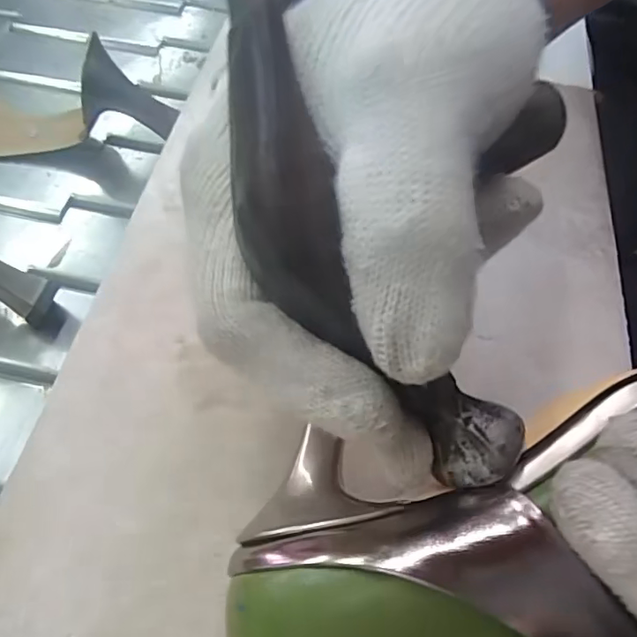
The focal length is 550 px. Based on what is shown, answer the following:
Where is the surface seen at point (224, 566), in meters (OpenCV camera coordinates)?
(-0.034, 0.089, 0.184)

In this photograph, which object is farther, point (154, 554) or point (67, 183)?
point (67, 183)

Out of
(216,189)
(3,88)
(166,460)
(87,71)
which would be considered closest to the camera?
(216,189)

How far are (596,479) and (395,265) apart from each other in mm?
75

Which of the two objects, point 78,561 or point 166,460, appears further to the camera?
point 166,460

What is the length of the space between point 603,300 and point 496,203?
6.17 inches

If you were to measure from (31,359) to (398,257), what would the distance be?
246 millimetres

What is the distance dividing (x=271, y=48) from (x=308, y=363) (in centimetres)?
7.0

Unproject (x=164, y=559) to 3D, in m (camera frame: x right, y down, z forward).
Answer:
(-0.055, 0.086, 0.182)

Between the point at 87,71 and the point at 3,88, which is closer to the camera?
the point at 87,71

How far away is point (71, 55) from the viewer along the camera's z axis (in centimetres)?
45.1

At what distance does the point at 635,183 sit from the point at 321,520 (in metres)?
0.79

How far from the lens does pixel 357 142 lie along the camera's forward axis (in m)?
0.12

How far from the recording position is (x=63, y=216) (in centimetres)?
35.3

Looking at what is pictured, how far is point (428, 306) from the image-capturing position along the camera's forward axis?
119mm

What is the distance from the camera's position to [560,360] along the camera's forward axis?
0.26 metres

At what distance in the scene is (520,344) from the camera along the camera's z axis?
260 millimetres

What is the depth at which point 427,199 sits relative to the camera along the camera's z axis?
0.12m

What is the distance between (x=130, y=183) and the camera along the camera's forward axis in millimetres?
383

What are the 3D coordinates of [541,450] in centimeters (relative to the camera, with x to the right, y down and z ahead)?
(6.5, 3.9, 16.0)

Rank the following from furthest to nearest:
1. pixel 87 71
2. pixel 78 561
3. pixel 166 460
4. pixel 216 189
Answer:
pixel 87 71, pixel 166 460, pixel 78 561, pixel 216 189

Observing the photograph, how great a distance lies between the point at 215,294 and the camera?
0.14 meters
